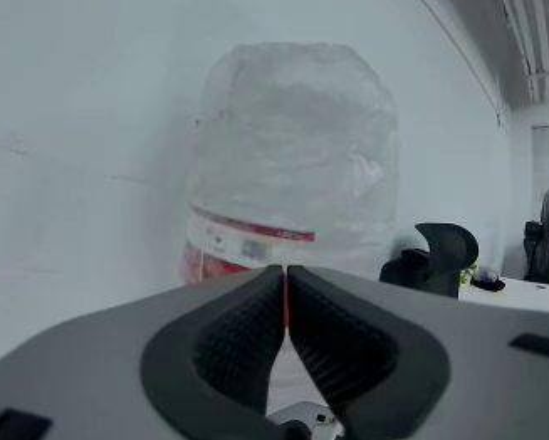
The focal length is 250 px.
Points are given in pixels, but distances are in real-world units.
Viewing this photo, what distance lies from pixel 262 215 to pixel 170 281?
0.251 metres

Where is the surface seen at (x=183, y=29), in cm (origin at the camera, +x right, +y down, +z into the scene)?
(-15.2, -29.6, 31.6)

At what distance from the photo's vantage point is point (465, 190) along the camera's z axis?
1.213 metres

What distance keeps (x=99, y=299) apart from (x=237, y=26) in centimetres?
50.5

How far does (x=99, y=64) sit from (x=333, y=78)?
322 millimetres

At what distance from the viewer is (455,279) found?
852mm

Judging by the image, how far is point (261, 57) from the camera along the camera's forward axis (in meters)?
0.192

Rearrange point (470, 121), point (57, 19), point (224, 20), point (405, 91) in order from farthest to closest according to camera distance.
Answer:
point (470, 121)
point (405, 91)
point (224, 20)
point (57, 19)

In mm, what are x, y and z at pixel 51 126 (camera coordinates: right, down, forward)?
(-298, -102, 257)

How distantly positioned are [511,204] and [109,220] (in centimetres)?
407.3

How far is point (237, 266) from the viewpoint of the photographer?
233 mm

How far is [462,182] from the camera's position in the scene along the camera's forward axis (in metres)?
1.165

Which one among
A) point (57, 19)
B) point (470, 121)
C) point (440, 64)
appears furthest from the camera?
point (470, 121)

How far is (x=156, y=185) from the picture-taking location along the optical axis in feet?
1.159

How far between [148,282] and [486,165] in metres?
2.116

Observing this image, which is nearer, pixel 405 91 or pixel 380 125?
pixel 380 125

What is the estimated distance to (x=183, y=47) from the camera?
324 mm

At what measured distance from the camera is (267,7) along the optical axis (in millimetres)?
384

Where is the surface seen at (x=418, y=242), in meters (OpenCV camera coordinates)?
(0.529, 0.106, 0.887)

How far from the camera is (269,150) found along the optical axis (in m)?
0.207

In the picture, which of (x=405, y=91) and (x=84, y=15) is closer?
(x=84, y=15)

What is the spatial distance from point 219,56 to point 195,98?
0.090m

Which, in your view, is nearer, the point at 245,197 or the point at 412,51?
the point at 245,197
